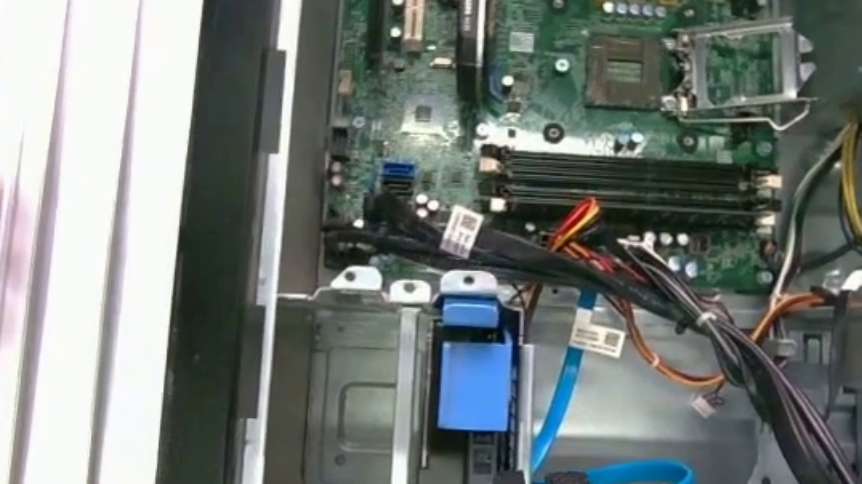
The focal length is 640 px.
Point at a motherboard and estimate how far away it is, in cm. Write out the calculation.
Pixel: (534, 10)
Opposite edges: (338, 63), (780, 80)
Apparent span = sqrt((780 - 338)**2 + (80 - 63)**2) = 442 px
Actual span ~ 24.1 cm
Distance from the camera = focal length * actual span / apparent span = 640 * 24.1 / 442 = 34.9 cm
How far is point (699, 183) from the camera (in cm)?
34.2
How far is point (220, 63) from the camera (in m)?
0.181
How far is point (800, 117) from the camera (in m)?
0.333
